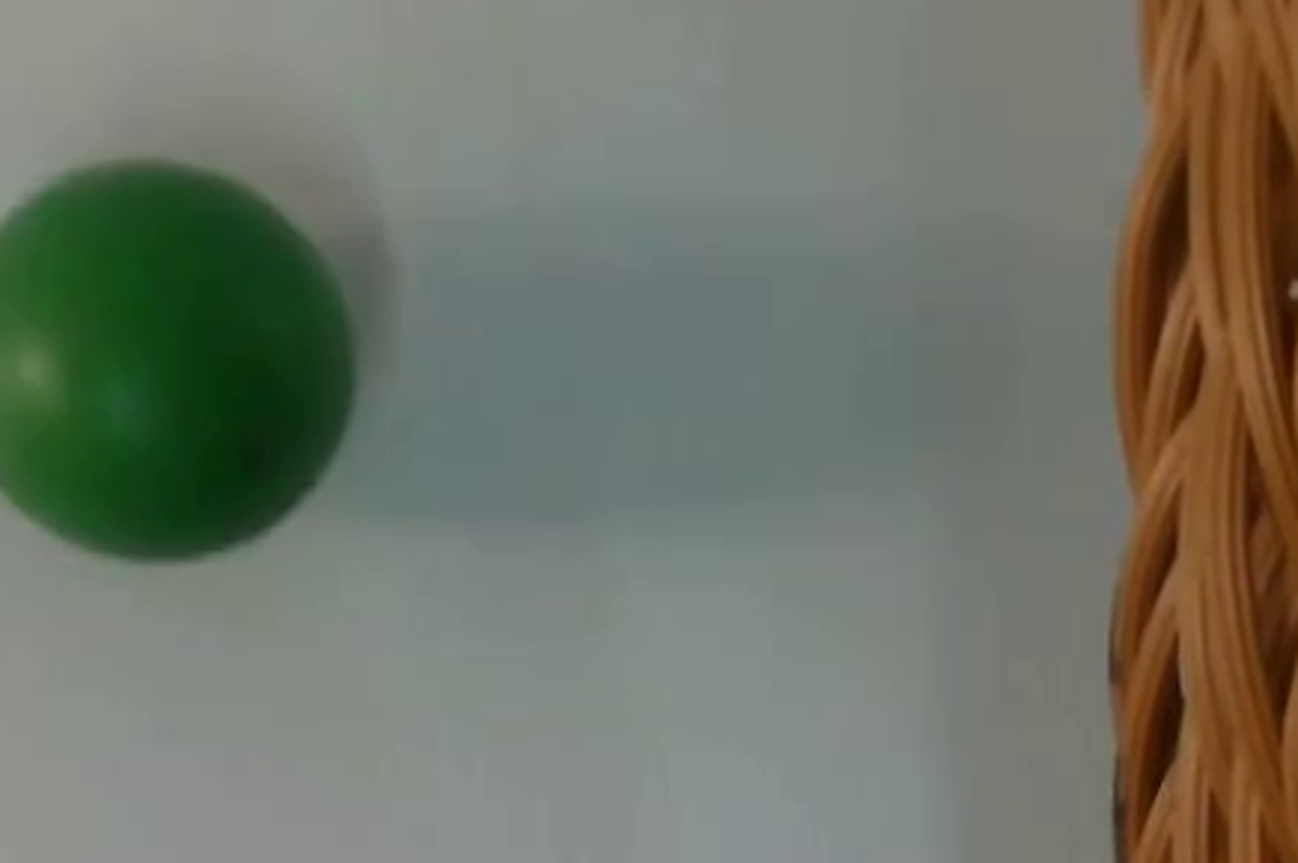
<question>Give me the width of the green ball, please. Tell me briefly.</question>
<answer>Just about 0.043 m.</answer>
<question>How far away does the green ball sit from the point where this was shot? Tell me briefly.</question>
<answer>0.197 m or so.</answer>
